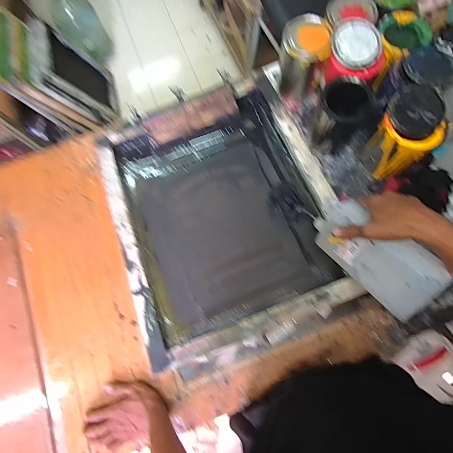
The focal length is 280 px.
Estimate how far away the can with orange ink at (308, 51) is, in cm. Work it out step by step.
Opposite edges: (310, 13), (299, 101)
Real size ≈ 21.5 cm
Size in the image = sqrt((310 - 299)^2 + (101 - 13)^2) = 89 px
Depth = focal length * real size / size in the image = 280 * 21.5 / 89 = 67.6 cm
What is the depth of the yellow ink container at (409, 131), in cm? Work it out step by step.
Opposite edges: (360, 160), (443, 100)
Real size ≈ 22.7 cm
Size in the image = sqrt((443 - 360)^2 + (160 - 100)^2) = 102 px
Depth = focal length * real size / size in the image = 280 * 22.7 / 102 = 62.3 cm
